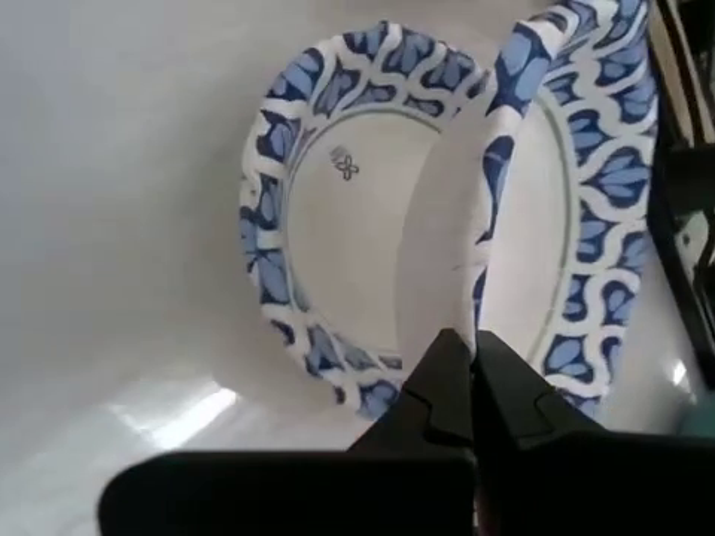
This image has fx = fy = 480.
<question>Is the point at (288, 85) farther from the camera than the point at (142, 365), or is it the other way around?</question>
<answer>the point at (142, 365)</answer>
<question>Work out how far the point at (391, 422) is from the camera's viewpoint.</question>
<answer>6.6cm</answer>
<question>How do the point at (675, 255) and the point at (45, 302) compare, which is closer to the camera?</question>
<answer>the point at (45, 302)</answer>
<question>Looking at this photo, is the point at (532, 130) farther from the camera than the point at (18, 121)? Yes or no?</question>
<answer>no</answer>
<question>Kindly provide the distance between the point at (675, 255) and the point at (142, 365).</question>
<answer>43.0cm</answer>
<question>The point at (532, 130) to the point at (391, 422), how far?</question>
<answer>13.8cm</answer>
